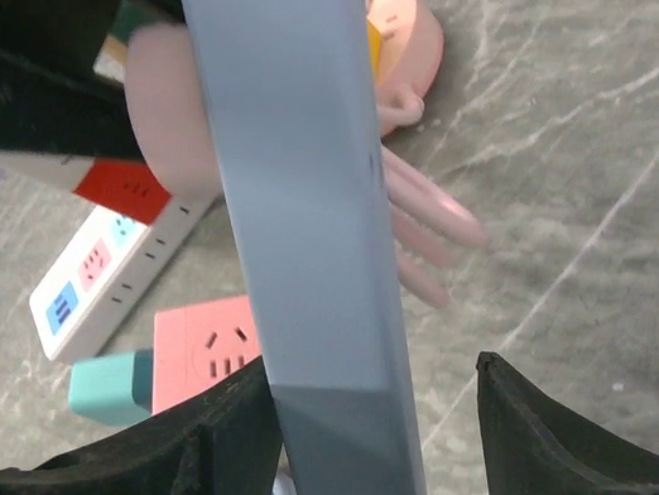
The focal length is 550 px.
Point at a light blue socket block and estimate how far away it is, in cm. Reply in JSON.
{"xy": [111, 378], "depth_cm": 25.2}
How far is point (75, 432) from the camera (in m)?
0.403
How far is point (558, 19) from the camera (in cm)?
28.7
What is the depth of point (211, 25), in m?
0.089
